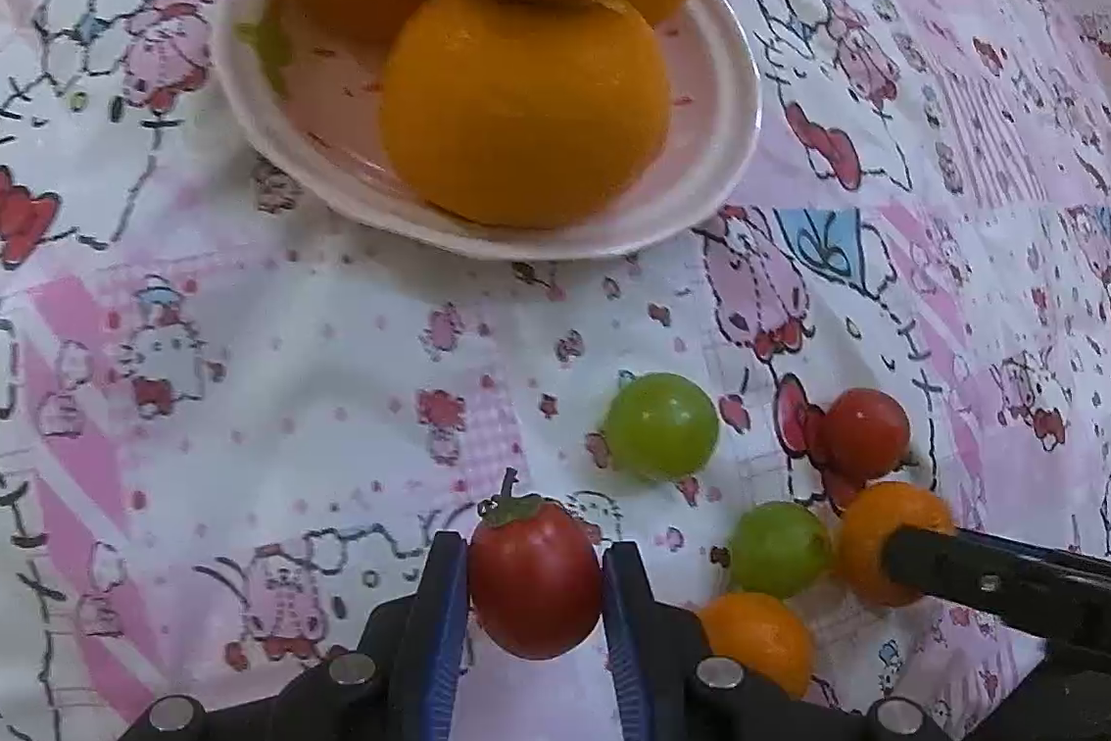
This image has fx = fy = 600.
Knock the small orange mandarin at x=885, y=508 into the small red tomato at x=531, y=556: which way does the small red tomato at x=531, y=556 go on camera, right or left?
Left
Rotating the image by a half turn, which half holds the small orange mandarin at x=885, y=508, left or right?
Left
In a re-render with exponential distance fog, which would show stronger contrast, the green round fruit at x=662, y=423 or the small red tomato at x=531, y=556?
The small red tomato
With y measured downward from the top of the image, whose center has the lower y number, the green round fruit at x=662, y=423 or the small red tomato at x=531, y=556?
The green round fruit
